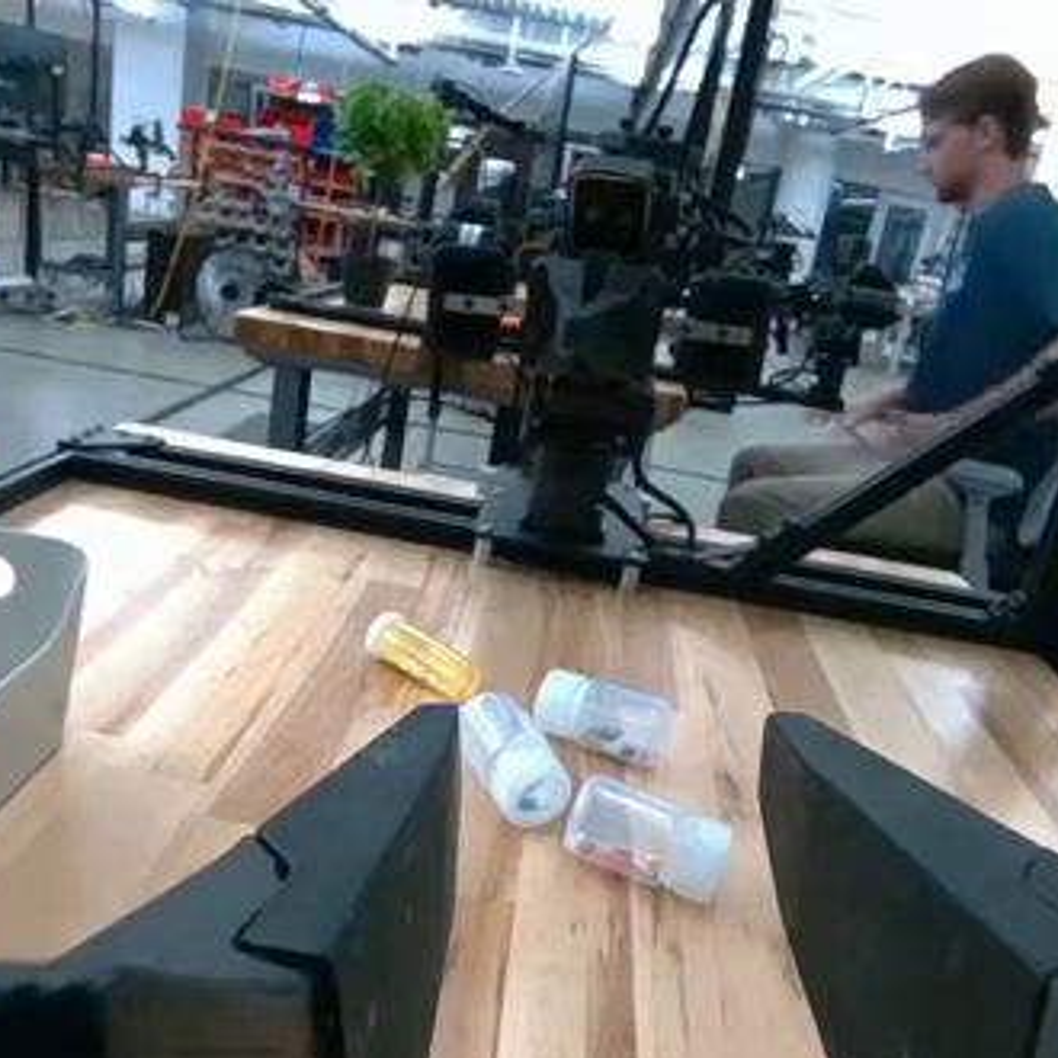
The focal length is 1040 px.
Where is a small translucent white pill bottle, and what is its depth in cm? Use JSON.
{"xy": [604, 716], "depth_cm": 51.0}
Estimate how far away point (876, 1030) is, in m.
0.080
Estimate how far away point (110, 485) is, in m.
0.771
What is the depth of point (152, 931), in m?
0.062
